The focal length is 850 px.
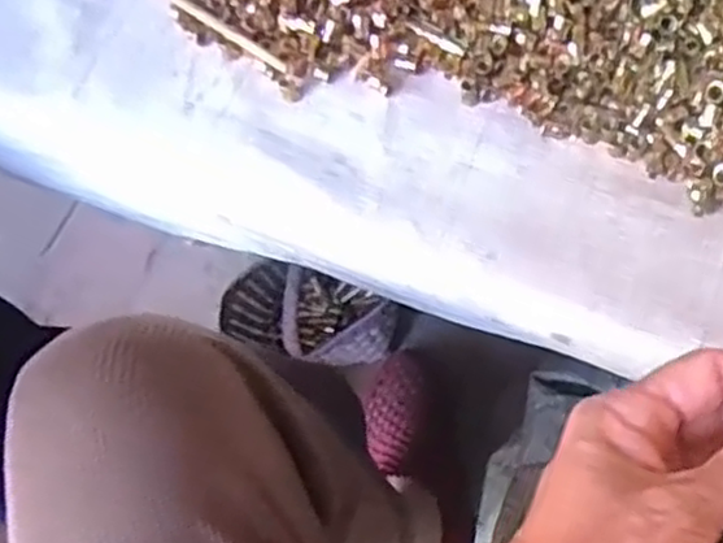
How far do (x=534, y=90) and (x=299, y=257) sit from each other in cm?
14.5

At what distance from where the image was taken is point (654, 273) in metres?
0.374

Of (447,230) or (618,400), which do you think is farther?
(447,230)

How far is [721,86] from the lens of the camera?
38.5 cm

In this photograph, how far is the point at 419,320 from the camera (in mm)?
831

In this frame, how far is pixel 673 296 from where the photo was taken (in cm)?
36.8

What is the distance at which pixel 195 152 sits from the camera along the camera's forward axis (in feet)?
1.520

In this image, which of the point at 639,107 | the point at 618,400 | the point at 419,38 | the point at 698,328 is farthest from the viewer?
the point at 419,38

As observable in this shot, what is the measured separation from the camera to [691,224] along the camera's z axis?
38.1 cm

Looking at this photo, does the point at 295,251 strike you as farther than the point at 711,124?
Yes

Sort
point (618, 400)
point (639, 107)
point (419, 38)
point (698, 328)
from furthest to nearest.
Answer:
point (419, 38) → point (639, 107) → point (698, 328) → point (618, 400)

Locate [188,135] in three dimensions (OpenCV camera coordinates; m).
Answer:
(-0.081, -0.065, 0.465)

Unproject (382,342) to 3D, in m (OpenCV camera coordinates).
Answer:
(0.023, 0.067, 0.801)

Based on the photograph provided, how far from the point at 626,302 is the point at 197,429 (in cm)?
19.7

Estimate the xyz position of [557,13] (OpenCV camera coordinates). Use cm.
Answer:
(9.8, -12.4, 42.4)

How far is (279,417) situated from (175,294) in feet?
1.844

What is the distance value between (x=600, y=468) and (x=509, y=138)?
0.685 ft

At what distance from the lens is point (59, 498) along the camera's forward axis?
0.377m

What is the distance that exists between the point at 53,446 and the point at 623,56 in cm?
30.9

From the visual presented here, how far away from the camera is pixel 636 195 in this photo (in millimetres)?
393

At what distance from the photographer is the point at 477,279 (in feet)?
1.322

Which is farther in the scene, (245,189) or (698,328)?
(245,189)

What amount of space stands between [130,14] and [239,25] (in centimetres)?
6.4
